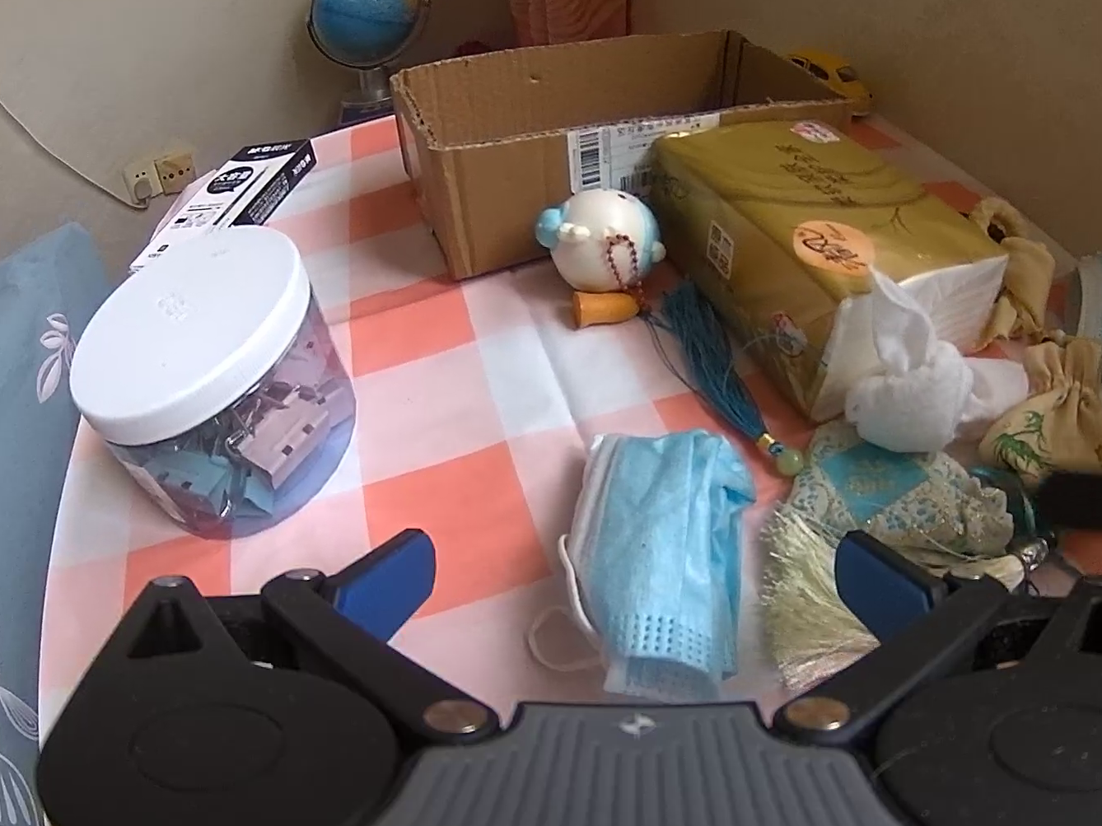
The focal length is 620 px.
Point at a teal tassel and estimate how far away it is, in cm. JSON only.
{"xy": [708, 357], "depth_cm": 24.3}
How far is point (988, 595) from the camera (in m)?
0.082
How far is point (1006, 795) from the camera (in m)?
0.041
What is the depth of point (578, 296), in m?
0.252
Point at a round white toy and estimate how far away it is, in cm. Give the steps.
Location: (603, 241)
Edge pixels: (556, 264), (653, 215)
Apparent span = √((653 - 556)² + (264 - 215)²) = 109 px
True span ≈ 4.5 cm
Distance = focal length · true span / apparent span = 620 · 4.5 / 109 = 25.6 cm
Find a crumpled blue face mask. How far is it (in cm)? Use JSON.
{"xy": [667, 546], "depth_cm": 14.8}
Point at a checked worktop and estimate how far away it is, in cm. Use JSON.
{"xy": [479, 365], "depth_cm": 24.3}
